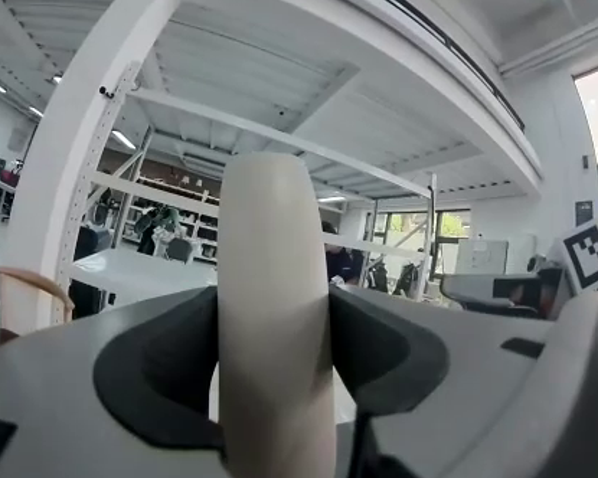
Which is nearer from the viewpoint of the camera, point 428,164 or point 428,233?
point 428,233

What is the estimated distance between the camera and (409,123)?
7.335ft

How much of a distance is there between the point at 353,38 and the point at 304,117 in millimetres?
1403

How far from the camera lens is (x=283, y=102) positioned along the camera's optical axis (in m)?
2.238

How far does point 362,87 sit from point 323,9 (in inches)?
40.67

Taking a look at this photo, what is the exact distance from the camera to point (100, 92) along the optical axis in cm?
47.7

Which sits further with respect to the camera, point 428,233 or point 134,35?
point 428,233

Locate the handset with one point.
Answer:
(275, 321)

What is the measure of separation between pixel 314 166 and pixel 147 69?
2139 millimetres

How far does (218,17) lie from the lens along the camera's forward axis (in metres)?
1.059

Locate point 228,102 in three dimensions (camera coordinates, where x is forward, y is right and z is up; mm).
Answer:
(2350, -906, 1752)

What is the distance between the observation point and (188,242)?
3.886 metres

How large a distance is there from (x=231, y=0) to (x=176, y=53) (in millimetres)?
1222

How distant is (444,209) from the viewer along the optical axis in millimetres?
4863

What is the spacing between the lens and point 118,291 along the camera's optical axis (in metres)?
0.756

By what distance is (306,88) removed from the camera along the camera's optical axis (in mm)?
1907

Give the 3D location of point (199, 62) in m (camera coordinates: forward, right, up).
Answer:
(1.595, -1.004, 1.777)

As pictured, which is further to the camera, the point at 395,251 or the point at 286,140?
the point at 395,251
